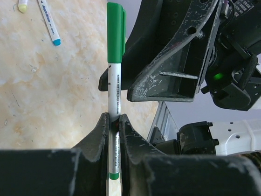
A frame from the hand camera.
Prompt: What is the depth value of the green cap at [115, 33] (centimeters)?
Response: The range from the camera to the green cap at [115, 33] is 12.9 centimeters.

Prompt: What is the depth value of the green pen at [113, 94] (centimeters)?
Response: The range from the camera to the green pen at [113, 94] is 13.9 centimeters.

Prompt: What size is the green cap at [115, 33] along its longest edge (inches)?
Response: Tip to tip, the green cap at [115, 33] measures about 1.6 inches.

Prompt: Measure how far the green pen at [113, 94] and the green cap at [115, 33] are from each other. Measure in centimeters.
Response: From the green pen at [113, 94] to the green cap at [115, 33] it is 4.4 centimeters.

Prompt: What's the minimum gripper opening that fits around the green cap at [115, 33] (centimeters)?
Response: Side to side, the width of the green cap at [115, 33] is about 1.3 centimeters.

